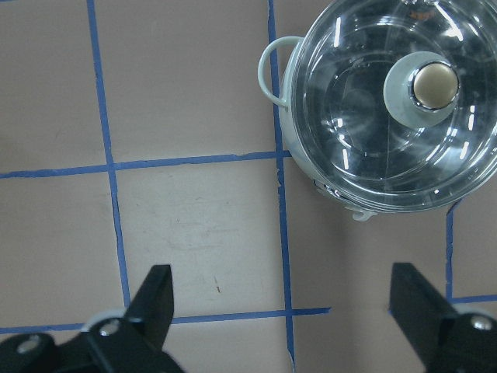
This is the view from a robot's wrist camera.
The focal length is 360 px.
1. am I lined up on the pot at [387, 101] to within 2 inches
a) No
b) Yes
a
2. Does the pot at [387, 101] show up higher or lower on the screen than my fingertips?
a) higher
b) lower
a
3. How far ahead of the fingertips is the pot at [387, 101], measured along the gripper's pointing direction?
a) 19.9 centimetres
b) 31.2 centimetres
a
